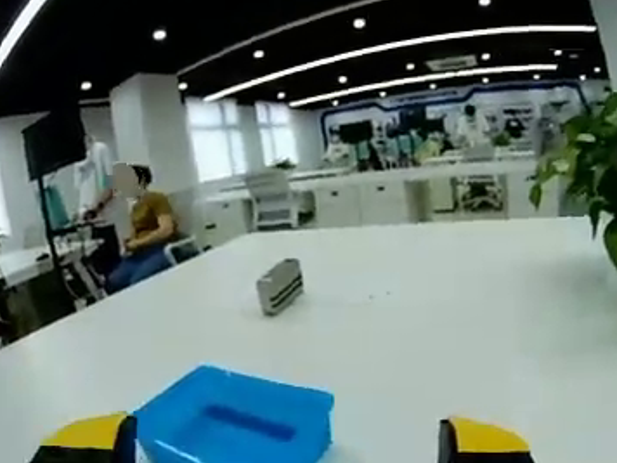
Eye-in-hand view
- From the camera's point of view, is the spot at 460,358 or the spot at 545,214 farther away?
= spot at 545,214
- How much larger is the depth of the spot at 326,56 than that of the spot at 9,389 in cm? Leave out the unit.
= 428
- If you measured straight from the spot at 298,137 to the spot at 558,385 with a ruler, what would you get in cm? Leave out the unit.
= 551
- Which lies at the greater depth: the spot at 241,222 or the spot at 558,385?
= spot at 241,222
- What is the depth value of the spot at 298,137 in cm? Leave out the unit.
= 555
- Straight-line distance, the spot at 545,214 to the spot at 460,358 in cm? Leave out the unit.
= 237
- Please compute the straight-line distance between the spot at 241,222 and the spot at 326,56. Answer in cm. Leave out the unit.
= 287
